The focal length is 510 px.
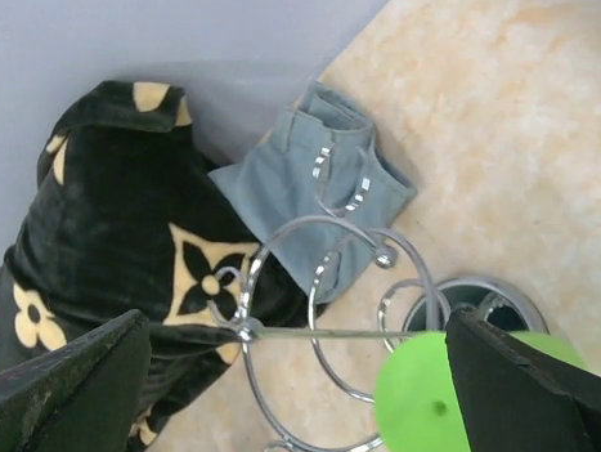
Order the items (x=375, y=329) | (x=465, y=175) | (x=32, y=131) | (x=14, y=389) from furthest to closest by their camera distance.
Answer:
(x=32, y=131) → (x=375, y=329) → (x=465, y=175) → (x=14, y=389)

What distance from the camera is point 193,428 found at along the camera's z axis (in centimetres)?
74.1

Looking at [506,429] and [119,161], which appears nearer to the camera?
[506,429]

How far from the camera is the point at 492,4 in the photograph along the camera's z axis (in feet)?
1.78

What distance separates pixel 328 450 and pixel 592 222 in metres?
0.37

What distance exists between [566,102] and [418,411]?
0.35m

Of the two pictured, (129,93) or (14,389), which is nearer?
(14,389)

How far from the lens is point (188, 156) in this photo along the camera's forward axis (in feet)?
2.09

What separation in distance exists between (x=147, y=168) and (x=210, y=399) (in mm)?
350

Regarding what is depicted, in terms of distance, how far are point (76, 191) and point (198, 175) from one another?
5.55 inches

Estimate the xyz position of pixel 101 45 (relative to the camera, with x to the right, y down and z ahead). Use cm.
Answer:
(-22.2, -20.0, 57.4)

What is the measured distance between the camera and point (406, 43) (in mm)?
608

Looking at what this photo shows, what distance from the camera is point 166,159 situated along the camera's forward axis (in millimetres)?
609

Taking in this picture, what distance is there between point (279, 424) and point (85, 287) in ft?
0.96

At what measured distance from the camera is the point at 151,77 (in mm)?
628

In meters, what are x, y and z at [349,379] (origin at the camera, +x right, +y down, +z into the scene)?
(0.057, 0.177, 0.574)

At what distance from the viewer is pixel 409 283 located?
540mm

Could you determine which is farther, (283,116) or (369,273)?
(283,116)

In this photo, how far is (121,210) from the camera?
0.58 m

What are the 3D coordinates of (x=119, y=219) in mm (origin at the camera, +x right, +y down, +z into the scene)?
(-205, -7, 576)

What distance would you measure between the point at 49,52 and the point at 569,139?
21.30 inches

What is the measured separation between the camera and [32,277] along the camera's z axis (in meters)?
0.62

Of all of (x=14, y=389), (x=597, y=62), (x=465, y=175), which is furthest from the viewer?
(x=465, y=175)
